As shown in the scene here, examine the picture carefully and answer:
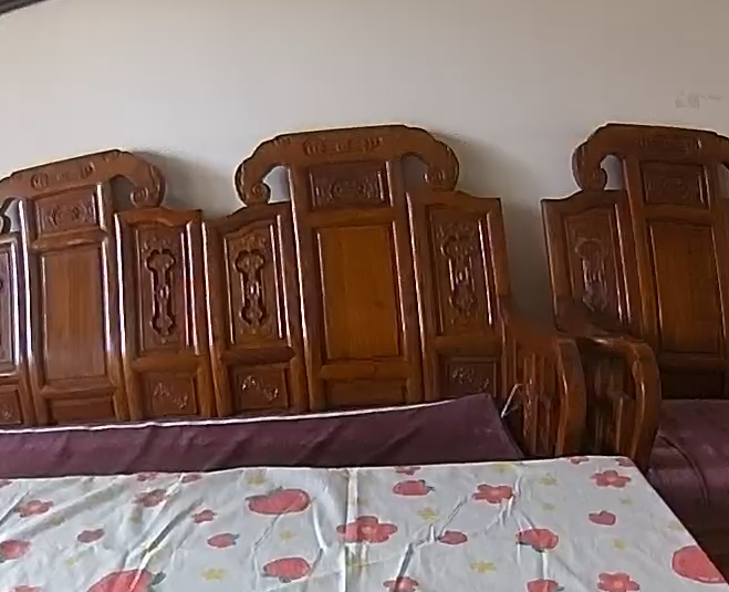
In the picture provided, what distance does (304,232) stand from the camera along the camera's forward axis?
158.4 cm

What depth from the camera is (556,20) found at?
156.7cm

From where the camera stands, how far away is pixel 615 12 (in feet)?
5.105

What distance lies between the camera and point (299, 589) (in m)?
0.618

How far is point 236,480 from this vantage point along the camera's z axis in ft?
2.911

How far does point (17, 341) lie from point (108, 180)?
479mm

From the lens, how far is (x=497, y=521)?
2.456 ft

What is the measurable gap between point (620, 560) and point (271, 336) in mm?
1055

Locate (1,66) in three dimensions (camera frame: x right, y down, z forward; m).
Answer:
(-0.923, -0.677, 1.601)

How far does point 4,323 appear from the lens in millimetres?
1598

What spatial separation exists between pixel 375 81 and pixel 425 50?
5.79 inches

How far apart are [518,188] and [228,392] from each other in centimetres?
85.0

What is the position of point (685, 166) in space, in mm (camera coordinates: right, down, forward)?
(803, -356, 1552)

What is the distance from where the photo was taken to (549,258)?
1.564 meters

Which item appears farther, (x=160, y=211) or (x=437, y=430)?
(x=160, y=211)

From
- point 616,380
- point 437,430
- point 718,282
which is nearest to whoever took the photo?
point 616,380

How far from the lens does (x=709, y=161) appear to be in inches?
60.91

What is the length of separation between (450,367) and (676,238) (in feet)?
2.152

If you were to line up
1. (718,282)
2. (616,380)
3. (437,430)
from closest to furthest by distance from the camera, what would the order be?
(616,380) → (437,430) → (718,282)

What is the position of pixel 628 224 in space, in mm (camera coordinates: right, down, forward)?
(635, -197, 1552)

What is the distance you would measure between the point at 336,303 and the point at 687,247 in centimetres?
87.3

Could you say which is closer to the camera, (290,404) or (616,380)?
(616,380)

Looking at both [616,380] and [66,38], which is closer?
[616,380]
